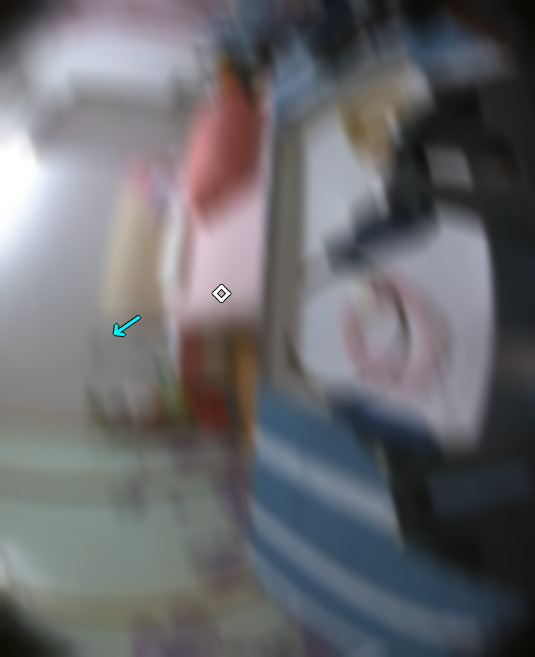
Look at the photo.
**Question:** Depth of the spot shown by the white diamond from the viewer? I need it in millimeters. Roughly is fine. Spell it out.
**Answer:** One thousand one hundred sixty-five millimetres

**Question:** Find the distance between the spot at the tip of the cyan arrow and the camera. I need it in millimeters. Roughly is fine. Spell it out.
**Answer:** One thousand seven hundred forty-four millimetres

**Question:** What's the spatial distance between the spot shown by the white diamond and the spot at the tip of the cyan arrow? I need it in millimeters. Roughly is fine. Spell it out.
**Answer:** One thousand one hundred sixty-one millimetres

